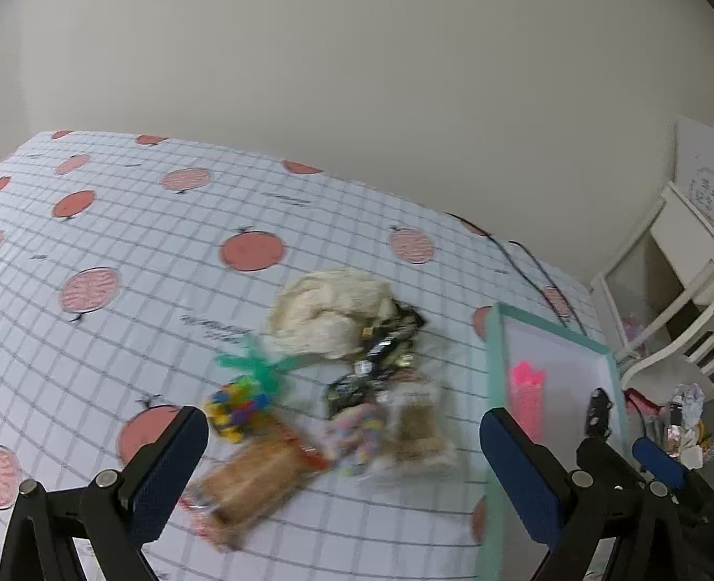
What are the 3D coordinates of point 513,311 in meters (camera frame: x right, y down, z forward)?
(0.189, 0.023, 0.359)

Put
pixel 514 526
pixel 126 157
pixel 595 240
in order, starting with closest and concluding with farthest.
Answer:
1. pixel 514 526
2. pixel 126 157
3. pixel 595 240

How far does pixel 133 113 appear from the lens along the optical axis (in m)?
0.453

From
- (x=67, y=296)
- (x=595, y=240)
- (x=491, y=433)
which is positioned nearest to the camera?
(x=491, y=433)

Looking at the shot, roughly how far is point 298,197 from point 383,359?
27.6cm

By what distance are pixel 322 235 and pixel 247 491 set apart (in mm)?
294

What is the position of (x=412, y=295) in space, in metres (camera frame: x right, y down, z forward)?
(0.063, 0.005, 0.362)

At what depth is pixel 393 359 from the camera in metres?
0.238

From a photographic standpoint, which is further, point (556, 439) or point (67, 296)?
point (556, 439)

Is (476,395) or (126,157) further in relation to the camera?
(126,157)

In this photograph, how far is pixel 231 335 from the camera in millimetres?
268

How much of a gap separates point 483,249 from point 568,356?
0.677 feet

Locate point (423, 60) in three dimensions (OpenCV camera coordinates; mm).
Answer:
(103, -351, 393)

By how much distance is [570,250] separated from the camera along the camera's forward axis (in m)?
0.571

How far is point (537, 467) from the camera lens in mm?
67

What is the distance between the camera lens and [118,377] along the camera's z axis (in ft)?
0.683

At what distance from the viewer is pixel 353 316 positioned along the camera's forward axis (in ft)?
0.893

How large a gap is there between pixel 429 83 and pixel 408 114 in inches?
2.60

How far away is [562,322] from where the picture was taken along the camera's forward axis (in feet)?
1.388

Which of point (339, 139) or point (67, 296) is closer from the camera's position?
point (67, 296)

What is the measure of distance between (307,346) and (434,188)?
0.422 meters

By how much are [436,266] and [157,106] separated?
22.49 inches

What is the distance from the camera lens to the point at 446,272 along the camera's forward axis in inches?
16.07
